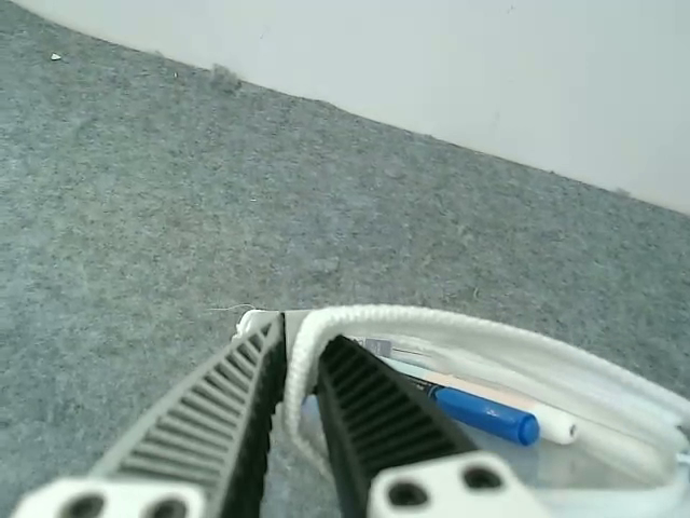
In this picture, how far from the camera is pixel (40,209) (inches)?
around 12 in
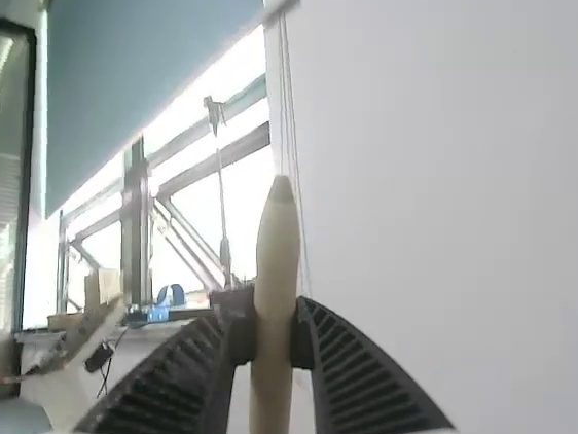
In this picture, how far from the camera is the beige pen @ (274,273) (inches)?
around 5 in
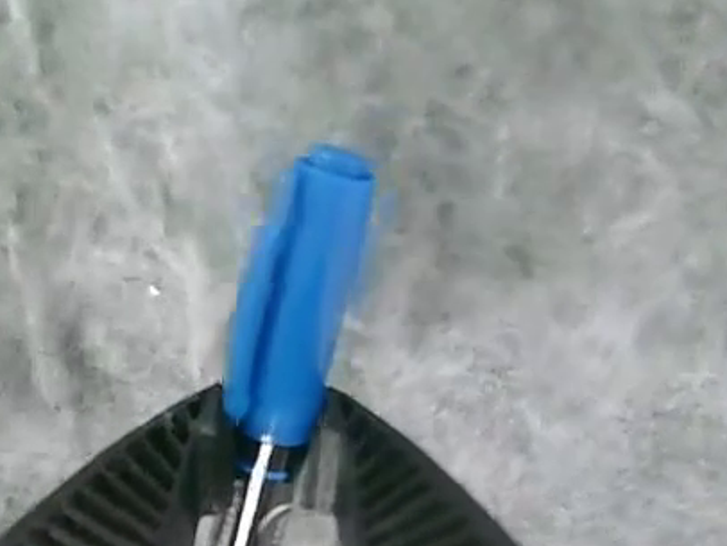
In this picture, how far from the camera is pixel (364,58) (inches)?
around 5 in
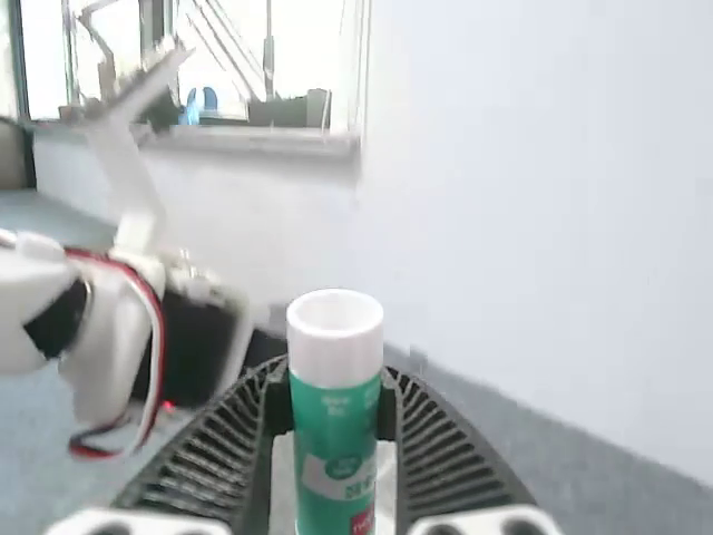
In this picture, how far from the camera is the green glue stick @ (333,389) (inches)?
around 4 in
